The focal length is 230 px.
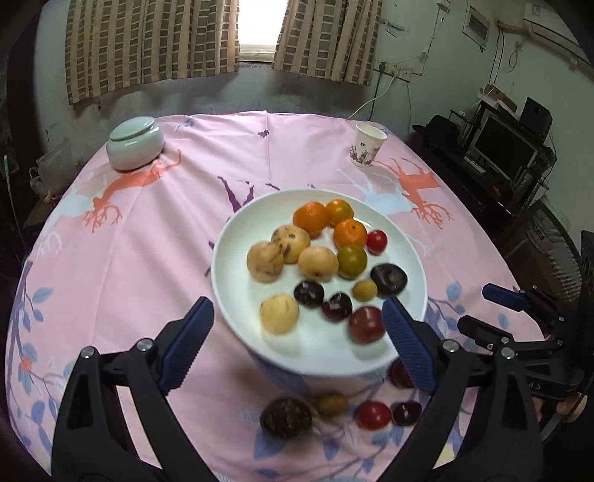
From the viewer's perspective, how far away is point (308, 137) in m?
0.53

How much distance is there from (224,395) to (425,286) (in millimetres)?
254

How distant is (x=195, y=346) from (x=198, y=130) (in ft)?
1.81

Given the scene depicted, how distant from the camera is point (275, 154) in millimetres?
458

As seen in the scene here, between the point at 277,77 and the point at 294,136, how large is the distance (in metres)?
0.64

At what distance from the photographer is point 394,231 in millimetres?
309

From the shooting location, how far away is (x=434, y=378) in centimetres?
5.8

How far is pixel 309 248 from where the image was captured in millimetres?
250

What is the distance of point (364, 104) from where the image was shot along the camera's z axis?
1038 millimetres

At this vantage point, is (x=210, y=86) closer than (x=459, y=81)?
Yes

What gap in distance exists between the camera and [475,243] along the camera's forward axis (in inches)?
13.63

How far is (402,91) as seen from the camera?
1013mm

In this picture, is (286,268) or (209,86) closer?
(286,268)

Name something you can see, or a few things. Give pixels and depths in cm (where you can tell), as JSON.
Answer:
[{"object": "paper cup", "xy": [368, 145], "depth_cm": 43.4}, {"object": "pale green lidded jar", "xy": [134, 143], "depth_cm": 33.9}, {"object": "white plate", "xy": [238, 245], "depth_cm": 26.5}, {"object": "dark plum", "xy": [407, 412], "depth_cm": 14.8}, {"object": "monitor", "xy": [501, 148]}, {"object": "red tomato", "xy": [377, 242], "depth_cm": 28.9}]

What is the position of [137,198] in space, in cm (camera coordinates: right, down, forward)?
(-27.4, -6.4, 31.9)

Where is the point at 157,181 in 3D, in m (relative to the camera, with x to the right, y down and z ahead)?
(-0.248, -0.096, 0.345)

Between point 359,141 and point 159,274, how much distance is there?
0.43m

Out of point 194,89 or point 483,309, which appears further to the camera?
point 194,89
